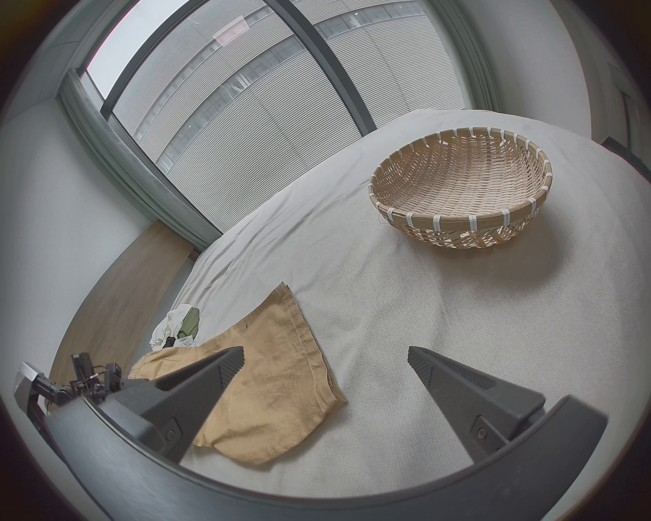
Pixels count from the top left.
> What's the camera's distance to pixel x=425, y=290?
7.6 in
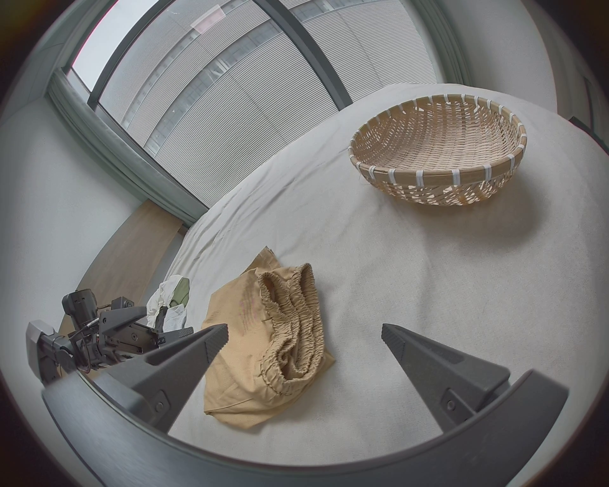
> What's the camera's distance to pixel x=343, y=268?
8.7 in
